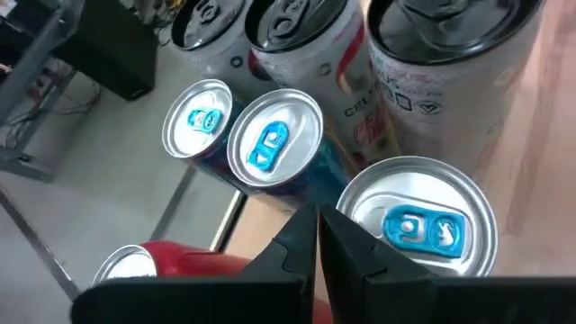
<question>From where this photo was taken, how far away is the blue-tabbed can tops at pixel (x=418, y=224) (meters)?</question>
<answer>0.097 meters</answer>
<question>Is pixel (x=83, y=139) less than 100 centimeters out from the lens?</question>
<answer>no</answer>
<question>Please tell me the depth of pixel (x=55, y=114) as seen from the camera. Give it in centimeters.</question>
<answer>265.1 centimeters</answer>
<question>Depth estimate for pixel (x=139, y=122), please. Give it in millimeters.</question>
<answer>2029 millimeters</answer>
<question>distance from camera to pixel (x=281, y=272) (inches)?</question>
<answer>2.3 inches</answer>
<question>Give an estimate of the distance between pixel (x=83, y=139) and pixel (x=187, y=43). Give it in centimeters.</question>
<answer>265.2 centimeters</answer>
